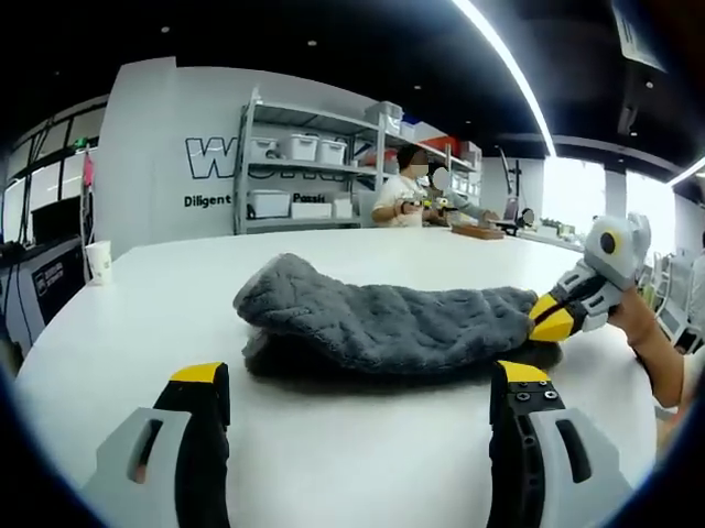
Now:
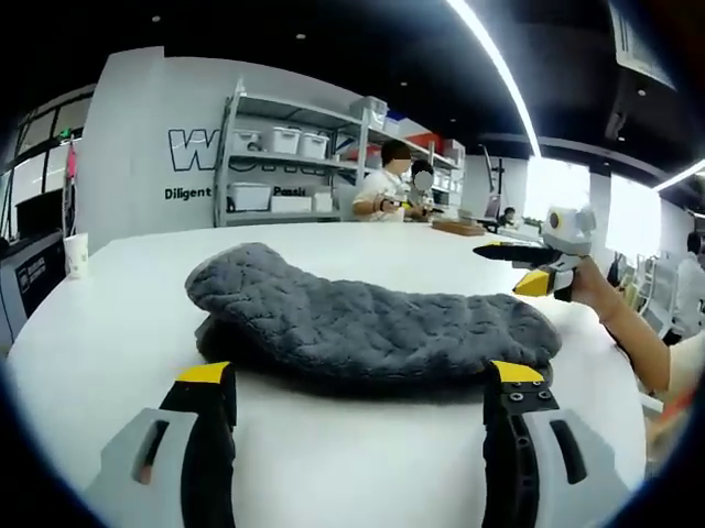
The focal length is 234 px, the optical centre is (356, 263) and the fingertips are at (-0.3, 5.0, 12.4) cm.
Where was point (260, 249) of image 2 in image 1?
[296, 259]
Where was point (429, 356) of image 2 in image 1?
[467, 345]
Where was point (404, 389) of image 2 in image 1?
[442, 380]
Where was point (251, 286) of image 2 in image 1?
[303, 298]
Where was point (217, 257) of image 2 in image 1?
[266, 271]
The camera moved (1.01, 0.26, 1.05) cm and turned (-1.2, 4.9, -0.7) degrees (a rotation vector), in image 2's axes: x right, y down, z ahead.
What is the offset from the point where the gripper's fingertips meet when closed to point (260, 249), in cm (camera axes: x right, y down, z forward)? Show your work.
In image 1: (296, 259)
Lens distortion: too large to triangulate
Estimated depth: about 20.7 cm
Right of the camera: about -9.1 cm
Down from the camera: about -1.4 cm
From the fingertips = (right, down, depth) - fingertips = (-9.1, -1.4, 20.7) - (-0.3, 5.0, 12.4) = (-8.8, -6.4, 8.3) cm
Would closing now pinch that exact spot? no
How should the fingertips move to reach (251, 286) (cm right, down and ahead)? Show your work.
In image 1: (303, 298)
Lens distortion: too large to triangulate
Estimated depth: about 16.4 cm
Right of the camera: about -8.0 cm
Down from the camera: about 1.7 cm
From the fingertips = (right, down, depth) - fingertips = (-8.0, 1.7, 16.4) - (-0.3, 5.0, 12.4) = (-7.7, -3.3, 4.0) cm
Would closing now pinch that exact spot? no
